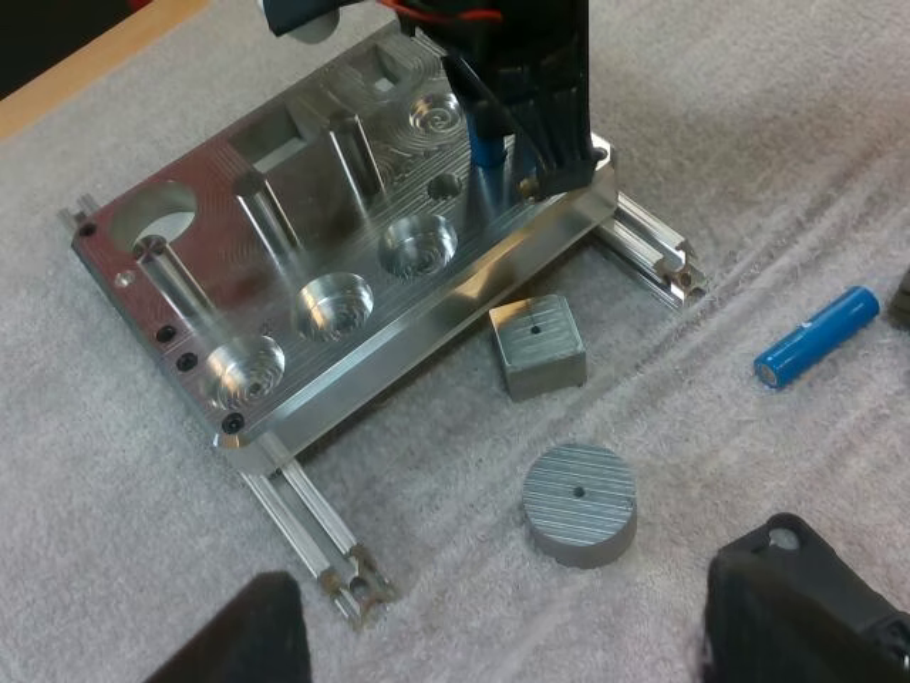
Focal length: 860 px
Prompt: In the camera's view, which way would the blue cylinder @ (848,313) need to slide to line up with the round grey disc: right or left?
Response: left

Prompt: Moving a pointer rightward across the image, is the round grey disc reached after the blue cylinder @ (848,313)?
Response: no

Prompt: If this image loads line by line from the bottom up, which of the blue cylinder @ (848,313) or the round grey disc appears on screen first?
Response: the round grey disc

